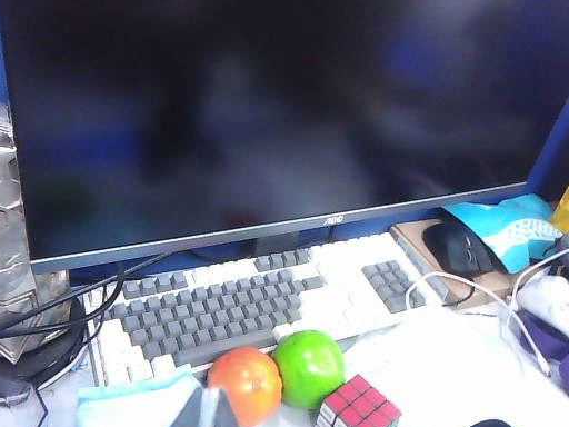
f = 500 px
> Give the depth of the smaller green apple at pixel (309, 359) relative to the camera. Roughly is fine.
0.52 meters
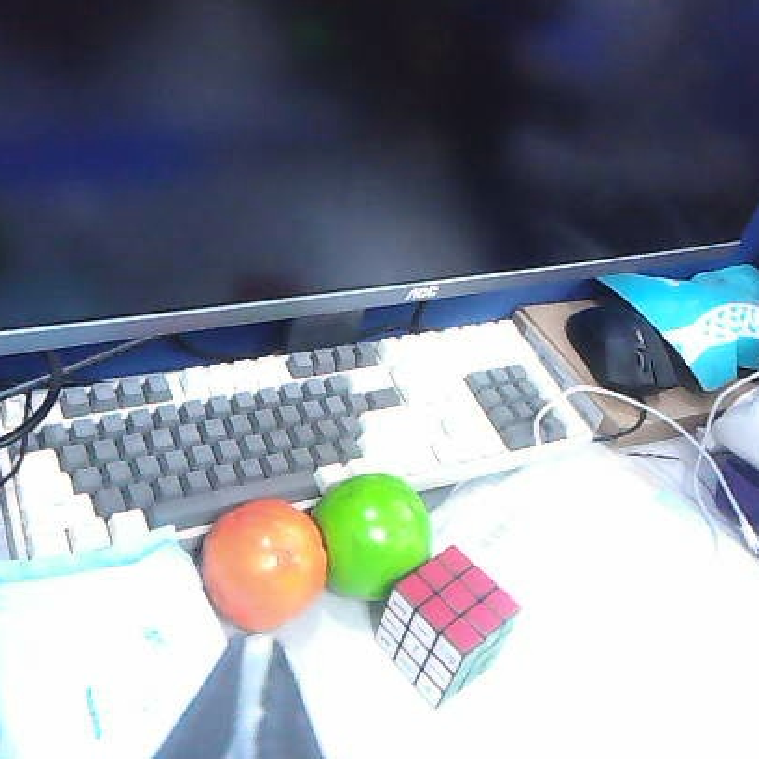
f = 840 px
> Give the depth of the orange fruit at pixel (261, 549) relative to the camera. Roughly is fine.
0.49 meters
